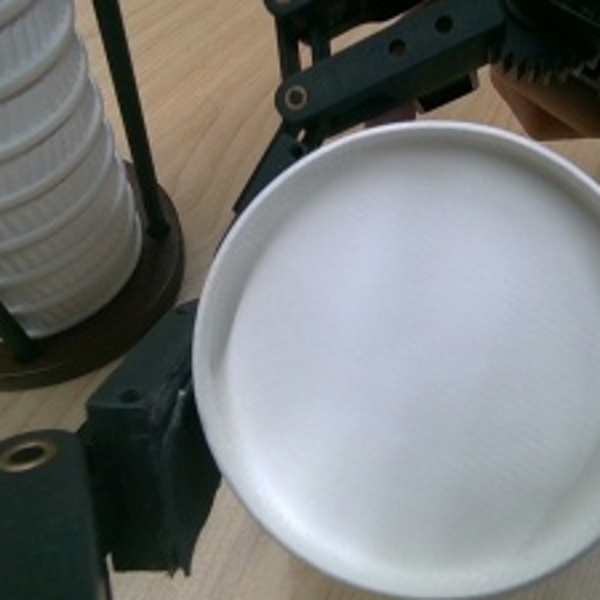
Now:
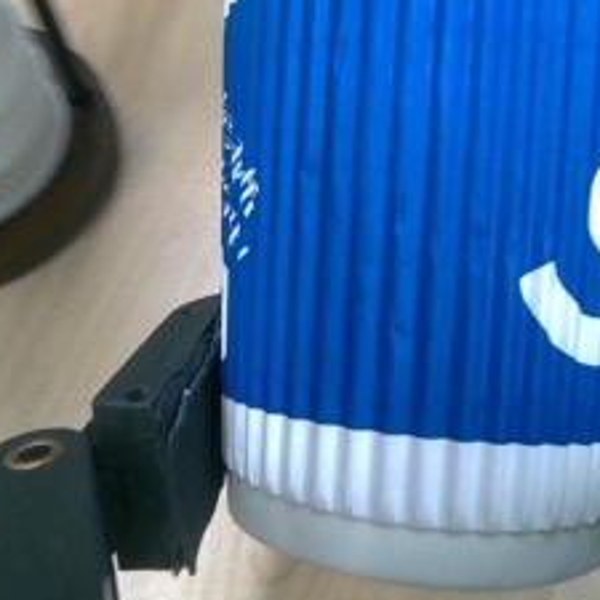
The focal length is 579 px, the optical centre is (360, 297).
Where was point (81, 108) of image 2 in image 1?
[156, 239]
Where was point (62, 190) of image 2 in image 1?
[123, 310]
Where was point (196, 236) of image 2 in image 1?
hidden
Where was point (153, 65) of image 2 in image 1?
[226, 206]
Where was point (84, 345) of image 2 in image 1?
hidden
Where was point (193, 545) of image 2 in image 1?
on the gripper
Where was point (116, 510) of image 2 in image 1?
on the gripper
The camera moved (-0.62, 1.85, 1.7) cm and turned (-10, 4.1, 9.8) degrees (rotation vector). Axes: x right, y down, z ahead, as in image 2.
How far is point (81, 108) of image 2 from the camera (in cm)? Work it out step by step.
In image 1: (156, 239)
Lens distortion: small
Without the rotation = (156, 239) rotated by (10, -4.1, -9.8) degrees = (85, 173)
Disparity in y = 173 − 108 = 65 px
Pixels from centre = 173 − 297 = -124 px
Depth = (focal length × move down − pixels from centre × move ahead) ÷ disparity = (579 × 1.85 − (-124) × 1.7) ÷ 65 = (1071.15 − (-210.8)) ÷ 65 = 1281.95 ÷ 65 = 19.7 cm
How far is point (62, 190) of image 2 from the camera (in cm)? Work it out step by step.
In image 1: (123, 310)
Lens distortion: small
Without the rotation = (123, 310) rotated by (10, -4.1, -9.8) degrees = (69, 253)
Disparity in y = 253 − 190 = 63 px
Pixels from centre = 253 − 297 = -44 px
Depth = (focal length × move down − pixels from centre × move ahead) ÷ disparity = (579 × 1.85 − (-44) × 1.7) ÷ 63 = (1071.15 − (-74.8)) ÷ 63 = 1145.95 ÷ 63 = 18.2 cm
